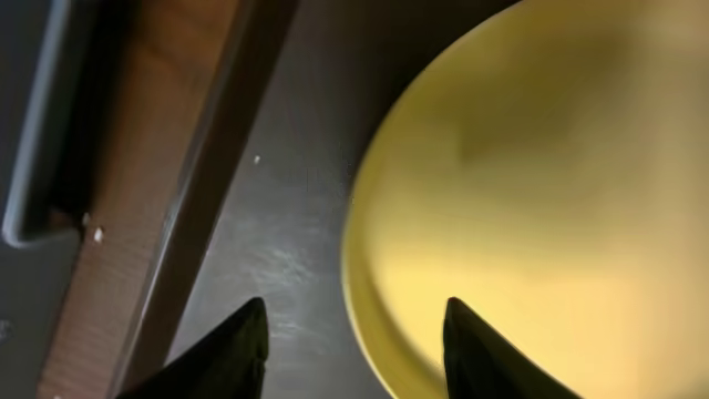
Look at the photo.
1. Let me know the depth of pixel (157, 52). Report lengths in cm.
13.8 cm
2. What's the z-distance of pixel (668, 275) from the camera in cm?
14.7 cm
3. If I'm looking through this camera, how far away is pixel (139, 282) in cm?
15.8 cm
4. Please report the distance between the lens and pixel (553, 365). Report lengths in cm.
15.7 cm
